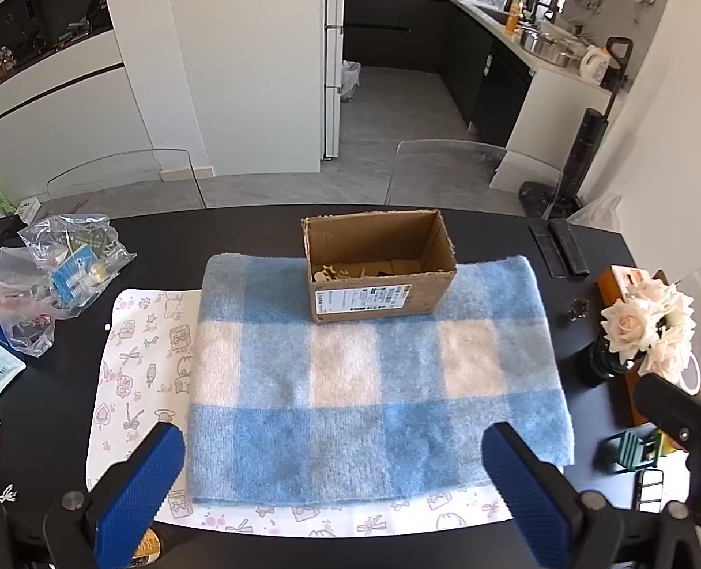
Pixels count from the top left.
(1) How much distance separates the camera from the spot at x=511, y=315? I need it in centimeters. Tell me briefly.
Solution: I'd say 56 centimetres.
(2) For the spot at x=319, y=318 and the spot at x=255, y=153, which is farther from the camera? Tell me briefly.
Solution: The spot at x=255, y=153 is farther.
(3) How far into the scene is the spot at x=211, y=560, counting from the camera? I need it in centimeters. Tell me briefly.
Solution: Maybe 36 centimetres.
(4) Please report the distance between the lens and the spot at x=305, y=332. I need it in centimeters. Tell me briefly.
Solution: It's roughly 53 centimetres from the lens.
